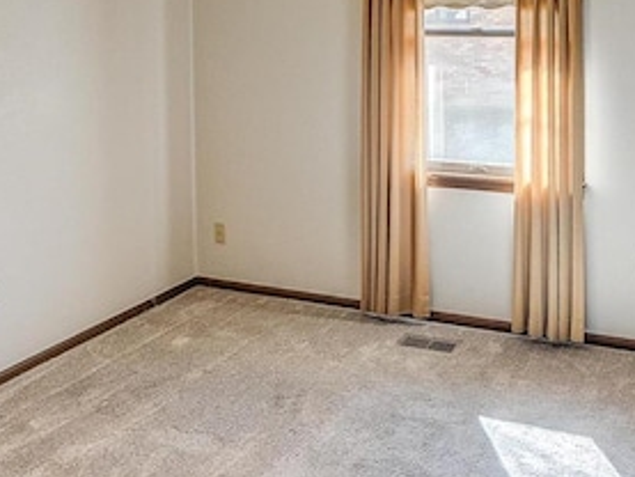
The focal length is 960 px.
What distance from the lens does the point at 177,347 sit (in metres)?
4.28

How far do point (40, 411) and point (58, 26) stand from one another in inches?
63.9

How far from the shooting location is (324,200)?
490 cm

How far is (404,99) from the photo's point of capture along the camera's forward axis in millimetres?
4484

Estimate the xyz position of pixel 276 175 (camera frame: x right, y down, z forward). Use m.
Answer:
(-0.22, -0.33, 4.97)

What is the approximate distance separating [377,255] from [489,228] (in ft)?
1.83

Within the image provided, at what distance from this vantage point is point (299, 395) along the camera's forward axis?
3.76 meters

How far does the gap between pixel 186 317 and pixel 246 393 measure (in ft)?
3.37

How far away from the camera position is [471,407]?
144 inches

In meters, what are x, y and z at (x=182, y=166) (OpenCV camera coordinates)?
(-0.72, -0.39, 5.05)

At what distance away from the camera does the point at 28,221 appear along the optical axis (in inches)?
157

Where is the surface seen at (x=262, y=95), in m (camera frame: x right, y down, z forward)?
(-0.29, -0.74, 4.92)

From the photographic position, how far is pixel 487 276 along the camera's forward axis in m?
4.58

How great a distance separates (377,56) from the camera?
14.8ft

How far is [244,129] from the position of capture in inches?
197

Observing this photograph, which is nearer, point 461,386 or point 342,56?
point 461,386

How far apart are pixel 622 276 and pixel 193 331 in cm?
196

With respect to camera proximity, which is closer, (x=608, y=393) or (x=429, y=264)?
(x=608, y=393)

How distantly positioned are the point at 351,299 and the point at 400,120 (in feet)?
3.25

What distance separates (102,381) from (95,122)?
3.97 ft

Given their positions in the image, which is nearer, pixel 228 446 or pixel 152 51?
pixel 228 446
